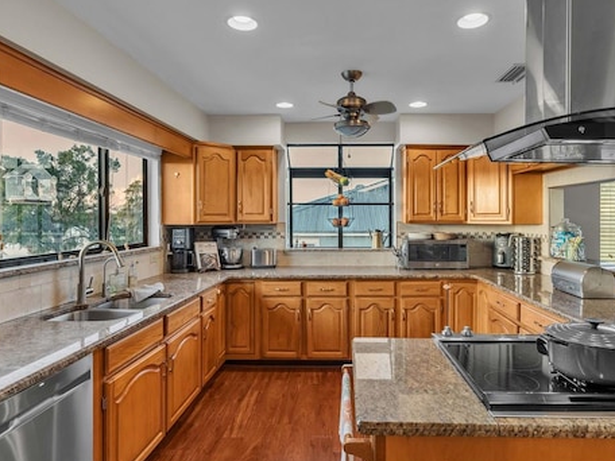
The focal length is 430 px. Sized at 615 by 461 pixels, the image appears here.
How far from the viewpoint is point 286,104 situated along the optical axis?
4176 mm

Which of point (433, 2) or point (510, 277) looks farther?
point (510, 277)

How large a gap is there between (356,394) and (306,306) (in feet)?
9.46

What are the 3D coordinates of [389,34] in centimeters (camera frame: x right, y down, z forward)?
(50, -120, 260)

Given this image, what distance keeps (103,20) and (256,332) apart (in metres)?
2.80

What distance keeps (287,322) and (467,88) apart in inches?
104

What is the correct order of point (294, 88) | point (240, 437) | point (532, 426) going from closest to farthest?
point (532, 426)
point (240, 437)
point (294, 88)

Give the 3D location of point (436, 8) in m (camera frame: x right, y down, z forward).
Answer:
(0.69, -1.19, 2.28)

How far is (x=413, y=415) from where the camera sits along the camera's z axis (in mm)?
1100

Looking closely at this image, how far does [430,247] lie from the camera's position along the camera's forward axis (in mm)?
4282

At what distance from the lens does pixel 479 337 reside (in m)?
1.76

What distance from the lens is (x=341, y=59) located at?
9.90 ft

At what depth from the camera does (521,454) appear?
108 cm

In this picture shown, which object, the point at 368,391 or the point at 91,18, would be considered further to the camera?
the point at 91,18

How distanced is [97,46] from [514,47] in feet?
8.48

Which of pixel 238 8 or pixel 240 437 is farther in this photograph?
pixel 240 437

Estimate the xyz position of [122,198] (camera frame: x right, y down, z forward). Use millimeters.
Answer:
(-1551, -267, 3741)

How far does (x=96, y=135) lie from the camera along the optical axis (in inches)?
121

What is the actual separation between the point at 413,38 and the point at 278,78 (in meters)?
1.19

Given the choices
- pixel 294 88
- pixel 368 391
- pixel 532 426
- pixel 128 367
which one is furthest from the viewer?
pixel 294 88

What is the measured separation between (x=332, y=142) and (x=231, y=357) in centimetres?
257

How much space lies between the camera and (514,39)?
2599mm

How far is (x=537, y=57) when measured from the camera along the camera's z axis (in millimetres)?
1758
